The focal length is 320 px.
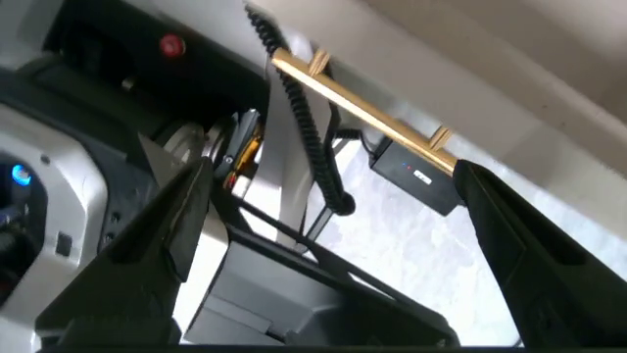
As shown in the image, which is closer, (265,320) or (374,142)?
(265,320)

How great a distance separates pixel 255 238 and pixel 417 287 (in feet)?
2.634

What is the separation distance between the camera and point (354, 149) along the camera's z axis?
0.739 metres

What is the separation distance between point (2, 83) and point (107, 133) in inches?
3.61

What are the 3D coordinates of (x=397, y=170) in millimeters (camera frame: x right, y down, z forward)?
(190, -15, 710)

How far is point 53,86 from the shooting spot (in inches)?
11.97

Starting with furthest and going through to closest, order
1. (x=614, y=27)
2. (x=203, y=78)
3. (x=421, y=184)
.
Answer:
(x=421, y=184) → (x=203, y=78) → (x=614, y=27)

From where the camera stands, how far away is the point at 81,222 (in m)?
0.266

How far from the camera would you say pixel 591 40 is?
246mm

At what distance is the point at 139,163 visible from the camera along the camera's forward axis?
259 millimetres

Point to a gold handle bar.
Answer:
[358,103]

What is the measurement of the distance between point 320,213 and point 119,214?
32.1cm

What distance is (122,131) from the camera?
0.277m

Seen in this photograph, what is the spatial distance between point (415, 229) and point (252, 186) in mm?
500

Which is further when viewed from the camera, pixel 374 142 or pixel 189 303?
pixel 374 142

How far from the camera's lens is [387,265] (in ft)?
2.965

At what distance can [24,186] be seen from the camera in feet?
0.912

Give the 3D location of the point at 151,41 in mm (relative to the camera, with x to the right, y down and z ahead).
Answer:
(-222, -187, 436)
